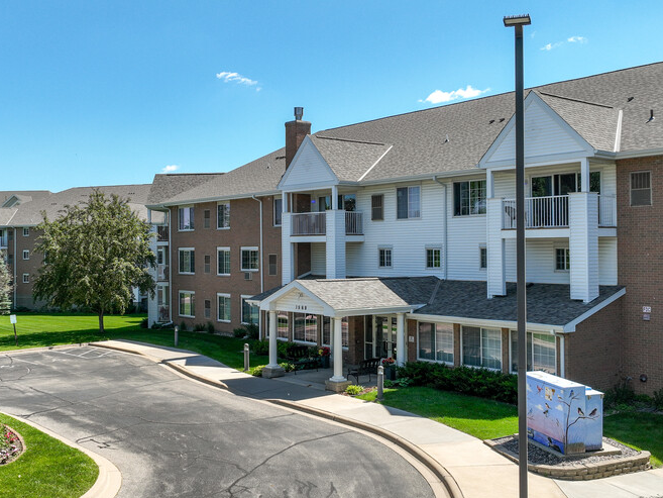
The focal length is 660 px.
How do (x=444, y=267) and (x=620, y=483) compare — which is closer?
(x=620, y=483)

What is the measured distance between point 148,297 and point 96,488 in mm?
32717

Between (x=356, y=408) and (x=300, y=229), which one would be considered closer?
(x=356, y=408)

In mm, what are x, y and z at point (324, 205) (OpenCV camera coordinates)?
(-409, -2260, 34745)

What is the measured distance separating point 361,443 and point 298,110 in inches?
917

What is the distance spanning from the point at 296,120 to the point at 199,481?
83.4 feet

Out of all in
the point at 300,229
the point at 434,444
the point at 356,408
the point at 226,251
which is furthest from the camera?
the point at 226,251

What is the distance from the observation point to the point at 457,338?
84.6 feet

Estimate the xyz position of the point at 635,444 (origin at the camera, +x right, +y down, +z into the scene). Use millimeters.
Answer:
(8261, 5360, 18223)

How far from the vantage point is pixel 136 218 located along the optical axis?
144 feet

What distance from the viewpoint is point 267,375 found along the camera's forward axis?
27545 millimetres

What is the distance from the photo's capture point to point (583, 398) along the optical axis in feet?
53.8

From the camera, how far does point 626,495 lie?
47.2 feet

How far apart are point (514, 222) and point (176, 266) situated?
2586cm

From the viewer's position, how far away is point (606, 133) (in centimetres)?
2464

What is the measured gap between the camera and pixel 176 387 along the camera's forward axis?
2541cm

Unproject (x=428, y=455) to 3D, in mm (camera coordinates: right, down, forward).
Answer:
(2432, 5202, 16496)

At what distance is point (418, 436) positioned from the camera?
59.7 feet

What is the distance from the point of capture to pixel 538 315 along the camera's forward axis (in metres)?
23.0

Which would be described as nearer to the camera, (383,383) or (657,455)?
(657,455)

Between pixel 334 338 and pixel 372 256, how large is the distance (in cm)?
790

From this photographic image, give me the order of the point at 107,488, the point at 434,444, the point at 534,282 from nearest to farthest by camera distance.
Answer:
the point at 107,488
the point at 434,444
the point at 534,282

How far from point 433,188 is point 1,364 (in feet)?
72.7
